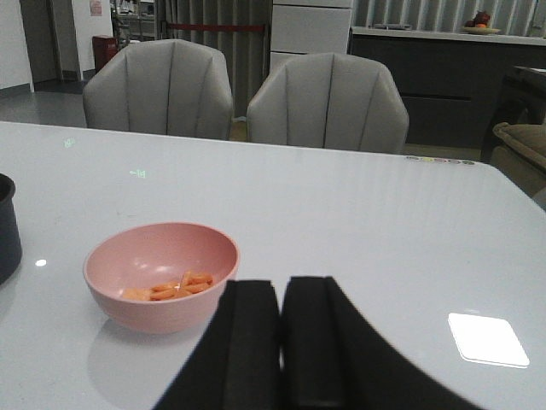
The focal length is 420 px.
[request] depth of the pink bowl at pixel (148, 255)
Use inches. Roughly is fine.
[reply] Maybe 17 in.
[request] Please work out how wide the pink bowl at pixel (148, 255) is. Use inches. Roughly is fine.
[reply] 5 in, roughly.
